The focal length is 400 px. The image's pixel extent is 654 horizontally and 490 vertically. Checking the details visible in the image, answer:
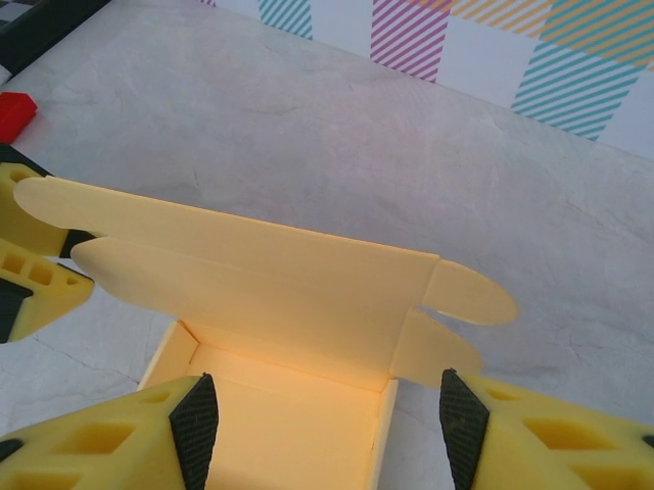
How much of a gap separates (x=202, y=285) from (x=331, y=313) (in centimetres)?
6.3

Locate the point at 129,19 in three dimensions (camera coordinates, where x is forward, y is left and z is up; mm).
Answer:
(574, 278, 327)

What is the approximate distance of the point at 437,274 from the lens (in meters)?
0.137

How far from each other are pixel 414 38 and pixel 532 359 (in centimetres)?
34.6

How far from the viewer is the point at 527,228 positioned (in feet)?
1.130

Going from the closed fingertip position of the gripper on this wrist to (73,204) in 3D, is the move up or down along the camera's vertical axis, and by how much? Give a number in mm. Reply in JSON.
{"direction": "up", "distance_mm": 52}

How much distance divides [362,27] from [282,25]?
0.415 ft

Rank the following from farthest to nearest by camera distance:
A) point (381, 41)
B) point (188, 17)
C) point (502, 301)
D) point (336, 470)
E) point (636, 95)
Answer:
1. point (188, 17)
2. point (381, 41)
3. point (636, 95)
4. point (336, 470)
5. point (502, 301)

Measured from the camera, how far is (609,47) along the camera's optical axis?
33.6 cm

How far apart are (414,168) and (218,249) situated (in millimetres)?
273

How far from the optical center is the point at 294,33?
52.8cm

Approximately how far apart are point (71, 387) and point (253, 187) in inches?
8.70

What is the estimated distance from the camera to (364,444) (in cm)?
25.9

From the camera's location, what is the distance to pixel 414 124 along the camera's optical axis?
0.423 metres

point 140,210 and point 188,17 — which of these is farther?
point 188,17

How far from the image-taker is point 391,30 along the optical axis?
1.453 ft

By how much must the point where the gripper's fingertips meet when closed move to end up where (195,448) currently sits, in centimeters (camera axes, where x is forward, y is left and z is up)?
(-1.2, 2.7, -0.6)

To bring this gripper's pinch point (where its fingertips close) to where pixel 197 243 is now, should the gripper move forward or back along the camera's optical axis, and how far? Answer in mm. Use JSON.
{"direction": "forward", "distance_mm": 69}

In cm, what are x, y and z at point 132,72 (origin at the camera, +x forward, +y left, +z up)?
(50.2, 23.9, 21.9)

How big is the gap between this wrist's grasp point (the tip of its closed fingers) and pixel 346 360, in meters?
0.143

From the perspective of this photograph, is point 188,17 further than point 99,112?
Yes

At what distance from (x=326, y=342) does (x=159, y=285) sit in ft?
0.300

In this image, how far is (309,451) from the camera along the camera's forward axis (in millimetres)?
259

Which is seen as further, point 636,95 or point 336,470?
point 636,95

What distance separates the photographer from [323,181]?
0.386 meters

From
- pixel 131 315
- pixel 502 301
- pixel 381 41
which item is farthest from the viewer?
pixel 381 41

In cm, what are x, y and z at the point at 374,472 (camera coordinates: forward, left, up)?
(21.5, -2.8, -12.2)
